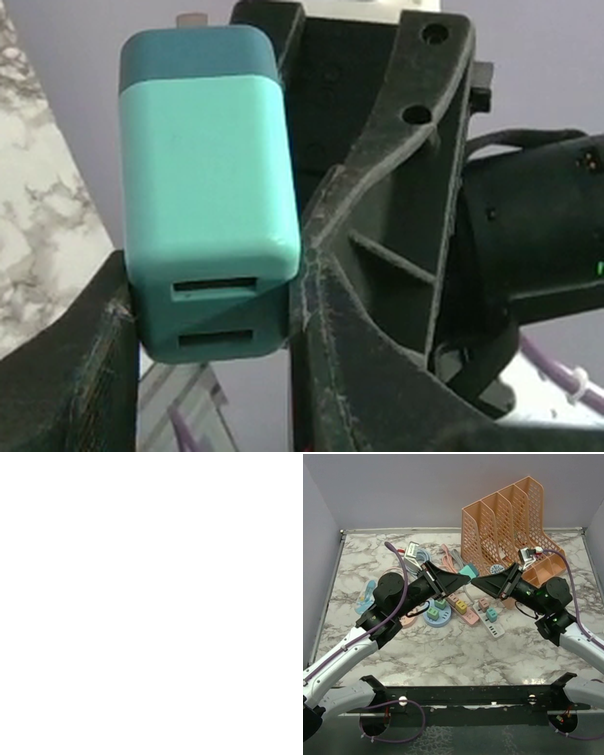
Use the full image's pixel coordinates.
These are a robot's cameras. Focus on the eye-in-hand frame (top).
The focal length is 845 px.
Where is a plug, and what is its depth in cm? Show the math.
Location: (204, 175)
Edges: (203, 25), (217, 358)
Apparent span = √((217 − 203)² + (358 − 25)²) = 333 px
True span ≈ 5.5 cm
Depth = focal length × true span / apparent span = 845 × 5.5 / 333 = 14.0 cm
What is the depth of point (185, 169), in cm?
12.8
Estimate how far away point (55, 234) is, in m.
0.724
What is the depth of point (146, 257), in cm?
12.1
